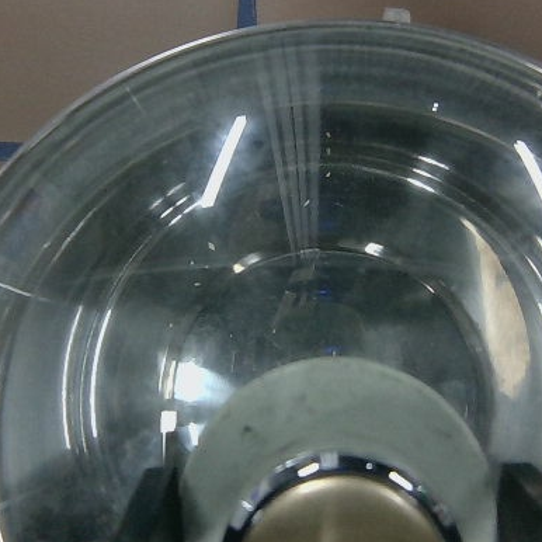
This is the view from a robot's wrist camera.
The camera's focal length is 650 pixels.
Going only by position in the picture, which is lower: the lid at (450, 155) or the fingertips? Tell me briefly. The fingertips are lower in the picture.
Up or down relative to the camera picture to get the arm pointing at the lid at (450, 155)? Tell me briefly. Shift up.
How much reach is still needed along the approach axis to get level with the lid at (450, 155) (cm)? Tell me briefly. 4.5 centimetres from the fingertips.
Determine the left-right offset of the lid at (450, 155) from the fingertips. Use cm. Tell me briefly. From here, 3.7 centimetres right.
